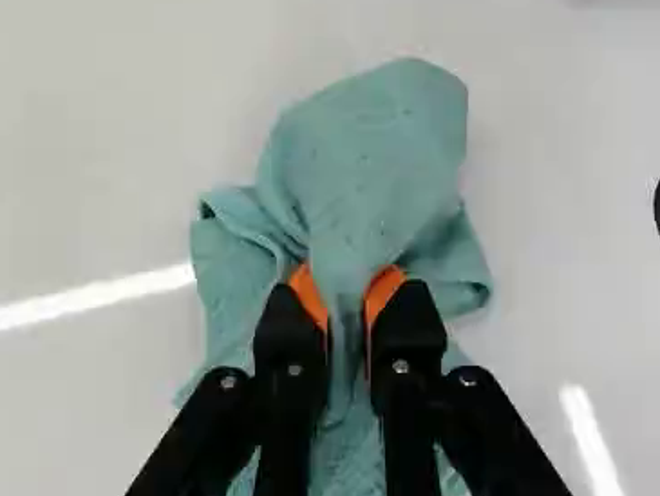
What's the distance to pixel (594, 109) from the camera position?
10.5 in
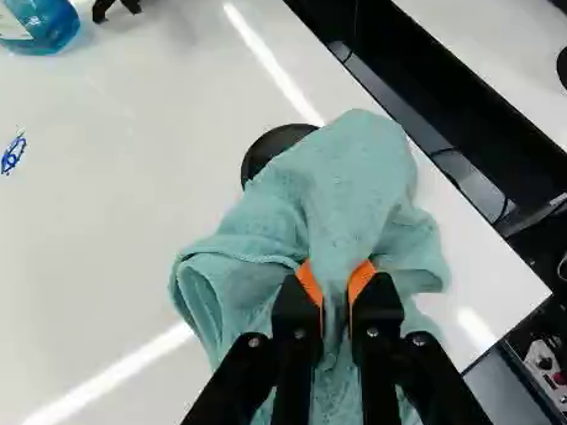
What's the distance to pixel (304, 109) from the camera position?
10.3 in
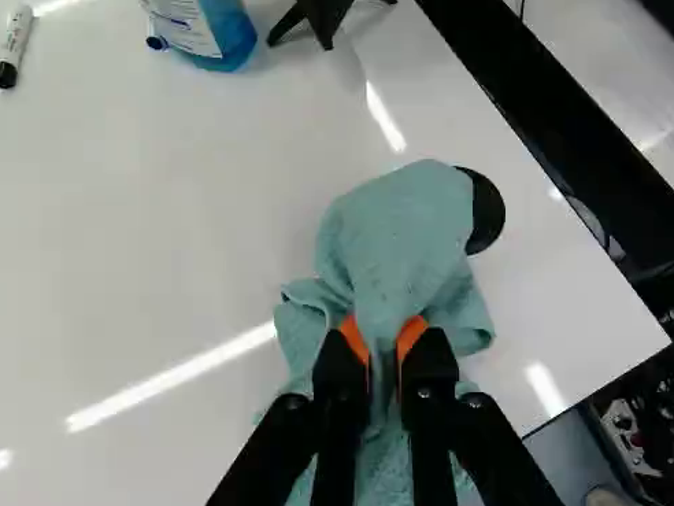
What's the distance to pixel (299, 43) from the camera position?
14.8 in
